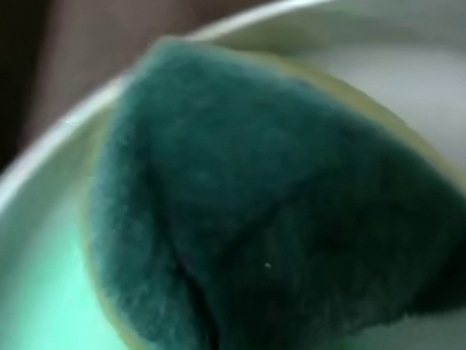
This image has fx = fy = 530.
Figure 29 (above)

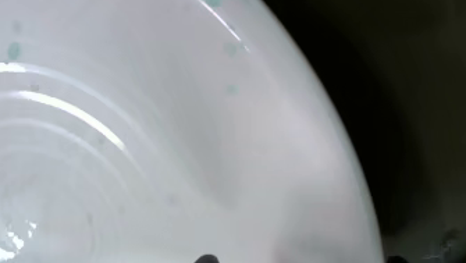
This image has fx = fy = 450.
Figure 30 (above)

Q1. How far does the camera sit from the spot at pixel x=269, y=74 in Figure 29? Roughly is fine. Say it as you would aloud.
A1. one hundred millimetres

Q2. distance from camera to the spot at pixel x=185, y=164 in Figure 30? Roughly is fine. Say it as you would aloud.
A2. one hundred six millimetres

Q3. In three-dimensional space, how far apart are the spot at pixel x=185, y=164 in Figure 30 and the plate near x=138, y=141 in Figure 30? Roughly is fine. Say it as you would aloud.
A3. twelve millimetres

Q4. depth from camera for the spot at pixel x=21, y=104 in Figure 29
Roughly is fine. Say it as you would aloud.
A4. ninety-seven millimetres

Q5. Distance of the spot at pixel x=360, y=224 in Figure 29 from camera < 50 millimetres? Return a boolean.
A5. false

